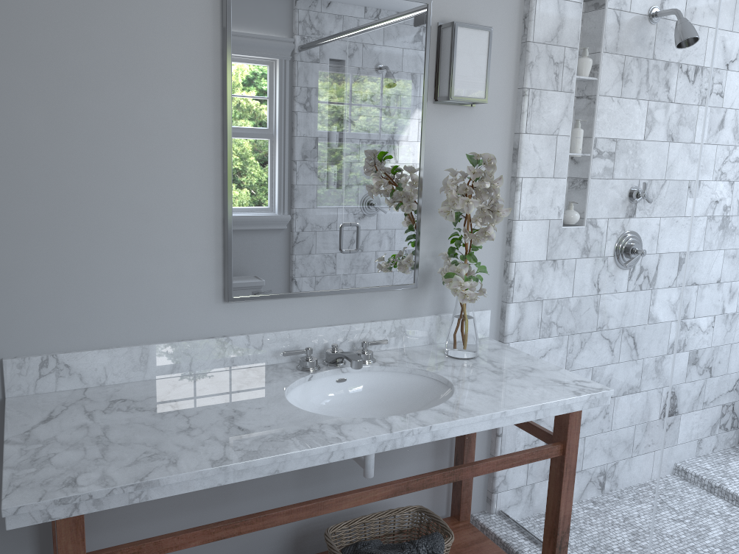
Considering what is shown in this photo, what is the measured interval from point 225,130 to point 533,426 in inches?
53.6

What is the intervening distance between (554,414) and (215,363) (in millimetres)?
1045

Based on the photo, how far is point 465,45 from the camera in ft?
7.15

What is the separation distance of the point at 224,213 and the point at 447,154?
2.73 ft

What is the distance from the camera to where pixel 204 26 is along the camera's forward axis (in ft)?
6.13

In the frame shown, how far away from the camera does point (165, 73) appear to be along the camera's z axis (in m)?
1.84

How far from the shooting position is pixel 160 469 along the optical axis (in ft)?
4.67

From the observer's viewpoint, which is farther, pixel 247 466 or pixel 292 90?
pixel 292 90

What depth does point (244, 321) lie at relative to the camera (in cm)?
209

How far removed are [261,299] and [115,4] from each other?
0.92 metres

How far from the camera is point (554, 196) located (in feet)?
17.2

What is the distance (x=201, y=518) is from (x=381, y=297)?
0.95 meters

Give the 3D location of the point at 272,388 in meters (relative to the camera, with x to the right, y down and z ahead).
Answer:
(-0.29, 0.33, 1.92)

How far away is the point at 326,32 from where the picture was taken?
2012mm

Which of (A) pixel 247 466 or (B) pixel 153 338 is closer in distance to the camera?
(A) pixel 247 466

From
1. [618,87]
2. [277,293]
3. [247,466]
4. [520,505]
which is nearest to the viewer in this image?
[247,466]

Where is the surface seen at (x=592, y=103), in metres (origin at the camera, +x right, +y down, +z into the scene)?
(1.85, -1.44, 5.42)

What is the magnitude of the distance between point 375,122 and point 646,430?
132 inches

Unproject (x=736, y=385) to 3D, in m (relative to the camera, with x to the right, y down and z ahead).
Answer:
(2.55, 0.76, 4.54)

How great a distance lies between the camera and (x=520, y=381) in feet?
6.77

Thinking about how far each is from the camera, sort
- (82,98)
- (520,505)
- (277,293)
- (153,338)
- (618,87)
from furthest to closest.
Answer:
(618,87) → (520,505) → (277,293) → (153,338) → (82,98)

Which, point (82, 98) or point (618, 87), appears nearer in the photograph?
point (82, 98)

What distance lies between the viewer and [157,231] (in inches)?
75.2
